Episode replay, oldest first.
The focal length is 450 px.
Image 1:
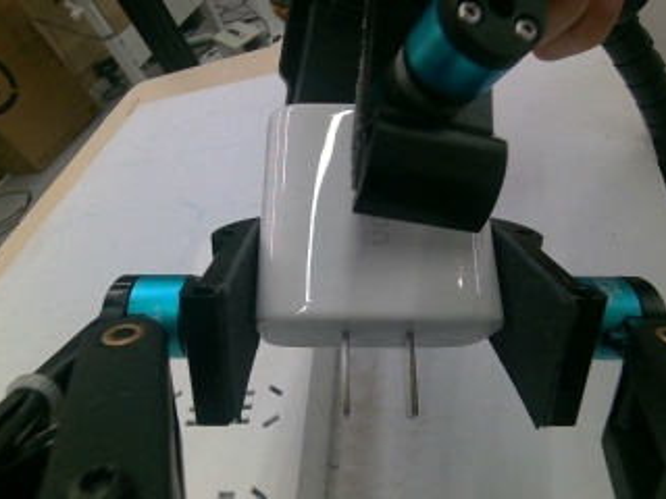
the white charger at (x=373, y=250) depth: 82 mm
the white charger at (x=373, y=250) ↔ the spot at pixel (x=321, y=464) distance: 148 mm
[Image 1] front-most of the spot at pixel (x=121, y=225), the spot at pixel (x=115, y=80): the spot at pixel (x=121, y=225)
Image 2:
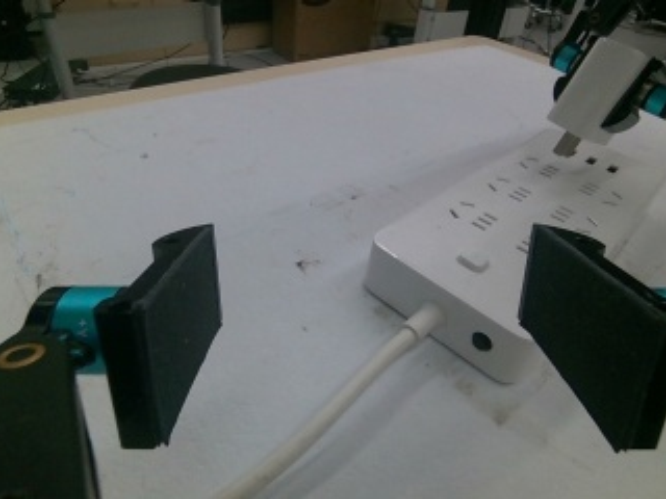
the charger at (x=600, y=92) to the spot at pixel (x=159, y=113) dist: 317 mm
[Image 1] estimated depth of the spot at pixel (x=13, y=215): 1968 mm
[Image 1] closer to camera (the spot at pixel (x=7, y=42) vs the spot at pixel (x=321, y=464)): the spot at pixel (x=321, y=464)
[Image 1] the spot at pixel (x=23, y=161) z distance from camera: 2174 mm
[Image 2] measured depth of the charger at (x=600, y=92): 246 mm
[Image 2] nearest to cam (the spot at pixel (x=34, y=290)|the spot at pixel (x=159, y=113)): the spot at pixel (x=34, y=290)
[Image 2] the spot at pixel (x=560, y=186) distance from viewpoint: 273 mm
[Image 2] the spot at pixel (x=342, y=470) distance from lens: 159 mm
